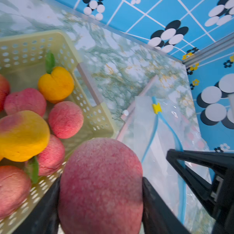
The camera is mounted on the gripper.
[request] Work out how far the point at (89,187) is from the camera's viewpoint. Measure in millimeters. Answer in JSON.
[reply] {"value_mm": 71}
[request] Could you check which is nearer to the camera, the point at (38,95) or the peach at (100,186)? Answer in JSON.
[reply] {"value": "peach at (100,186)"}
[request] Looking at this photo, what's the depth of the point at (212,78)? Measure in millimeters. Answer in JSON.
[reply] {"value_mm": 707}
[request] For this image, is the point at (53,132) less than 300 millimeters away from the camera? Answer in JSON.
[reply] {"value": true}
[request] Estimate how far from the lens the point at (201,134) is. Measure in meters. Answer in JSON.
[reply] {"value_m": 0.735}
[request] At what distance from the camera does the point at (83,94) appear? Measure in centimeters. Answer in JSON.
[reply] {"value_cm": 26.6}
